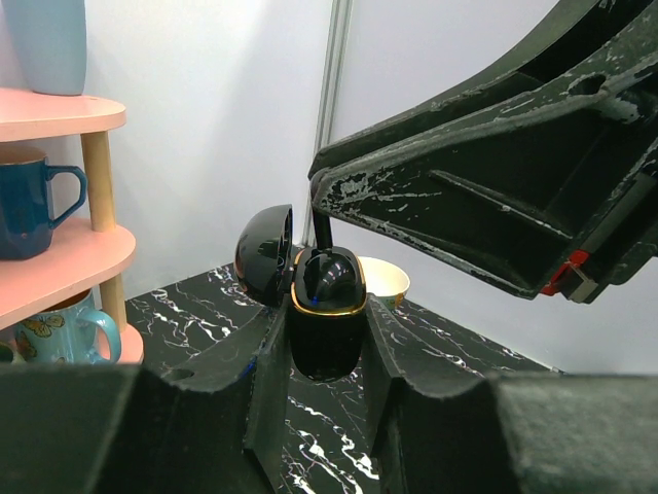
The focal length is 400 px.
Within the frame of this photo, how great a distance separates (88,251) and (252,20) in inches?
19.37

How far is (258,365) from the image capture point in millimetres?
79

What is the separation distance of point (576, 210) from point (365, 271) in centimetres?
72.3

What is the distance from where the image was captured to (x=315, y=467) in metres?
0.48

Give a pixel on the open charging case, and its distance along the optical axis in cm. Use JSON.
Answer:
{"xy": [327, 298], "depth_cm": 11.3}

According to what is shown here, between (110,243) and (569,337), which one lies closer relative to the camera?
(110,243)

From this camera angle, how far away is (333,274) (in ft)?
0.38

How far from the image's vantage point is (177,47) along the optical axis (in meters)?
0.62

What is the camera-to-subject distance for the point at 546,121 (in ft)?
0.37

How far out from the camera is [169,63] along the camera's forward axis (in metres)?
0.62

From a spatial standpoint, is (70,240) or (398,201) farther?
(70,240)

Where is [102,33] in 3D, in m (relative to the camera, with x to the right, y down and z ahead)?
(-0.307, -0.292, 0.532)

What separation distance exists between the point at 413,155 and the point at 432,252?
0.112 ft

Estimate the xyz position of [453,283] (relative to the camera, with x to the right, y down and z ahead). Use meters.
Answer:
(0.267, 0.071, 0.866)

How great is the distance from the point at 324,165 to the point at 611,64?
0.282 ft

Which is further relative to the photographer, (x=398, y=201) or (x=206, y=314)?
(x=206, y=314)

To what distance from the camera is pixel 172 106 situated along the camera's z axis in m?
0.65

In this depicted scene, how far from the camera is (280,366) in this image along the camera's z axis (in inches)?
3.86
